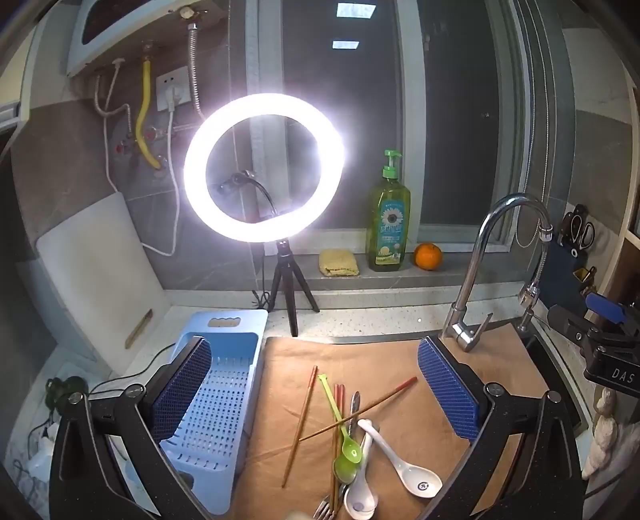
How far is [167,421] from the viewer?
64 mm

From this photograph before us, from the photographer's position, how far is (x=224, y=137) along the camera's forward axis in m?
0.409

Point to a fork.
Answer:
[326, 506]

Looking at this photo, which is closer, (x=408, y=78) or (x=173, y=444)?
(x=173, y=444)

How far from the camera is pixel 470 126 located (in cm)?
50.4

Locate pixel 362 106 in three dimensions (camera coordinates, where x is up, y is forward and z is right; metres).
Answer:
(0.391, 0.502, 0.113)

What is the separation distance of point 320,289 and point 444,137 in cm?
52.2

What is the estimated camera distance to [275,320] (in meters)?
0.582

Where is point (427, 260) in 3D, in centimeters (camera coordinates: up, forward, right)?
(1.5, 56.3, 27.5)

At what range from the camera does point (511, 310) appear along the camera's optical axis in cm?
53.7

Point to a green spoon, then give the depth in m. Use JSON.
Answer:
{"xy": [347, 448], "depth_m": 0.269}

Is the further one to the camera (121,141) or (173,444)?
(121,141)

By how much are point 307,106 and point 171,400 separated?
14.93 inches

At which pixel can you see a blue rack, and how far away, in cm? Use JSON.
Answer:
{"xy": [224, 384], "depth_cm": 41.0}

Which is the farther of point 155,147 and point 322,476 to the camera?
point 155,147

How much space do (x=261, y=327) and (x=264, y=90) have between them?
1.734 ft

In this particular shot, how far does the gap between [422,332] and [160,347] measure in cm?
62.7

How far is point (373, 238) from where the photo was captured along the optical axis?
21.77 inches

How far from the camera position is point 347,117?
0.519 m

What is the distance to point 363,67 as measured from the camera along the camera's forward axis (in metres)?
0.446

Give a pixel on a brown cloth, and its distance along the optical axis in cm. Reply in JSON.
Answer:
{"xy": [400, 360], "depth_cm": 41.1}
